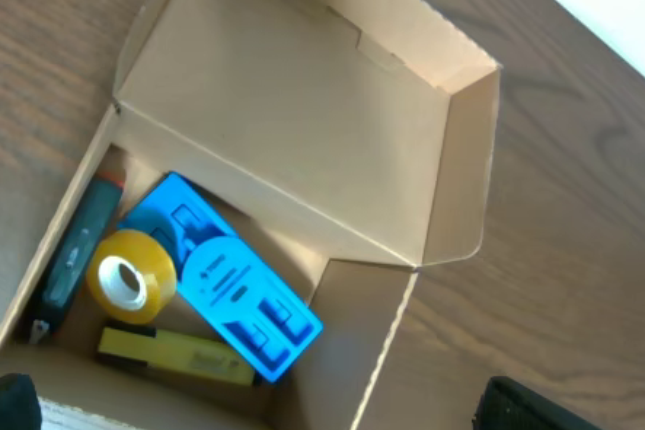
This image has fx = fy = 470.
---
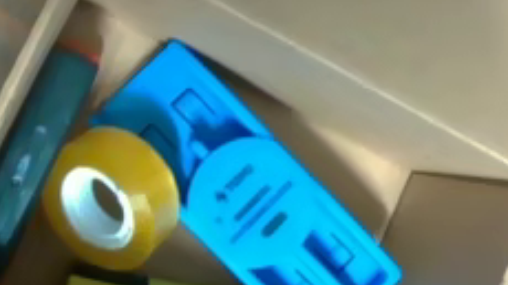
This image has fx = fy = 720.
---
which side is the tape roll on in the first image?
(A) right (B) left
(B)
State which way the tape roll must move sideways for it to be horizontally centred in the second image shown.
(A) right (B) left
(A)
